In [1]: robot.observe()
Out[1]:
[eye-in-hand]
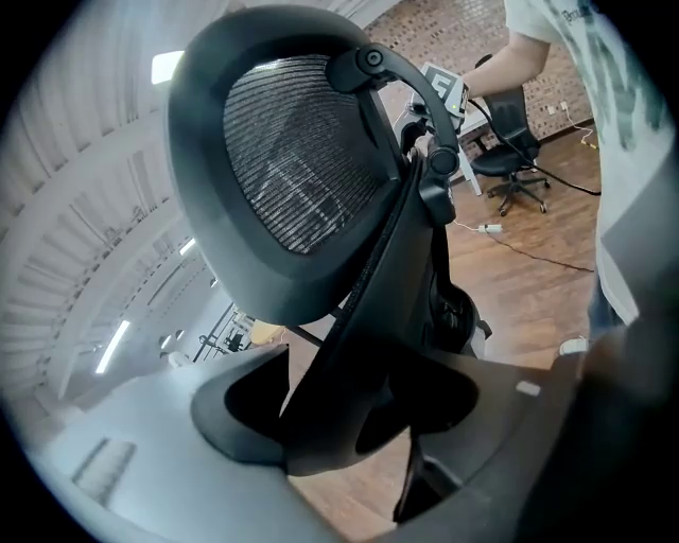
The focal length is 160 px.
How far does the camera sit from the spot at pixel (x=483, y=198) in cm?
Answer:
138 centimeters
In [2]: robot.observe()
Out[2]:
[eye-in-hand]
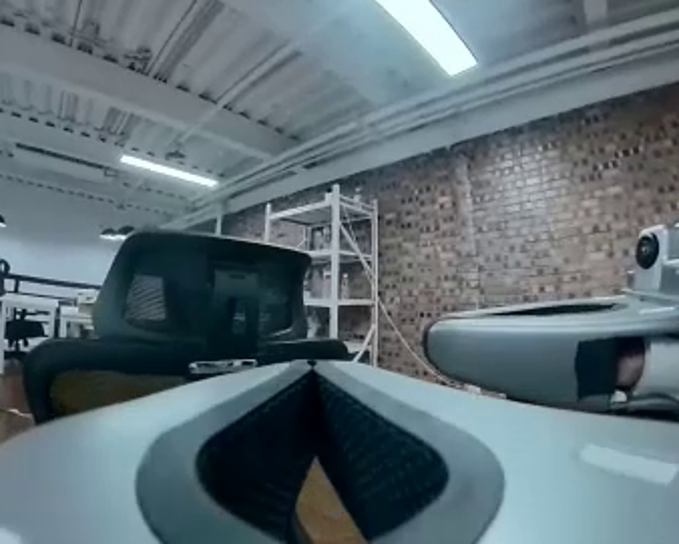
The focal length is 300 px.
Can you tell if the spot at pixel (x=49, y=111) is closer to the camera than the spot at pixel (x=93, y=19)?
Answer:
Nope
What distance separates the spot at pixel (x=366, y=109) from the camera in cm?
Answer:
295 centimeters
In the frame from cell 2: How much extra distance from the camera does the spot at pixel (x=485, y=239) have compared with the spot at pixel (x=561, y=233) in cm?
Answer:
38 centimeters
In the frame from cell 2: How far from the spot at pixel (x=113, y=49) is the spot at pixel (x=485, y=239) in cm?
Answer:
356 centimeters
